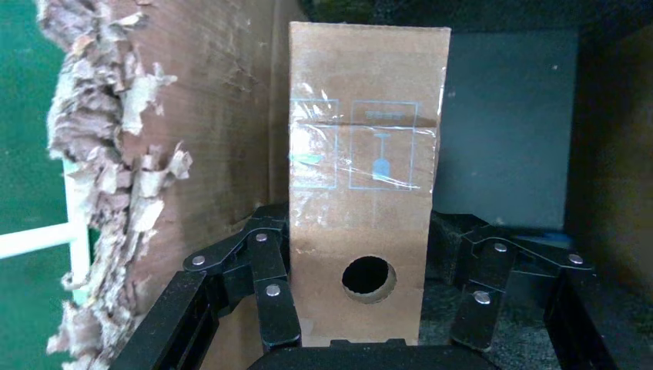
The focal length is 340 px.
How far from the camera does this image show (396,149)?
4.92 inches

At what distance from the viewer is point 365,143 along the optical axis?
125 mm

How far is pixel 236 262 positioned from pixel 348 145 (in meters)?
0.058

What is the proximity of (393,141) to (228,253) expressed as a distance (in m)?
0.071

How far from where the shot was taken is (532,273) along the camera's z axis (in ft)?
0.349

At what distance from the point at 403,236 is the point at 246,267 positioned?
6.0cm

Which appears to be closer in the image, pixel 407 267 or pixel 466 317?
pixel 466 317

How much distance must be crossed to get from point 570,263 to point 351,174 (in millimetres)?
77

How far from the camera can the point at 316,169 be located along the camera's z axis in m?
0.127

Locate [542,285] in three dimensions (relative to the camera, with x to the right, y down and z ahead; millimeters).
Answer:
(69, 31, 107)

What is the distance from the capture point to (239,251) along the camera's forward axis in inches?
4.75

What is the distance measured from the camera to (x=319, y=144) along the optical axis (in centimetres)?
12.5

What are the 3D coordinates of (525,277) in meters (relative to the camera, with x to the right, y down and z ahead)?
(0.064, 0.029, 0.107)

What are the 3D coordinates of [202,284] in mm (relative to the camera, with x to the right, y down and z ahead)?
(-37, 29, 100)

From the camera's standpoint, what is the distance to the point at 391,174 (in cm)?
12.7

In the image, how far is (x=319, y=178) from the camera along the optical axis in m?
0.127

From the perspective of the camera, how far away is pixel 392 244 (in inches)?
5.15
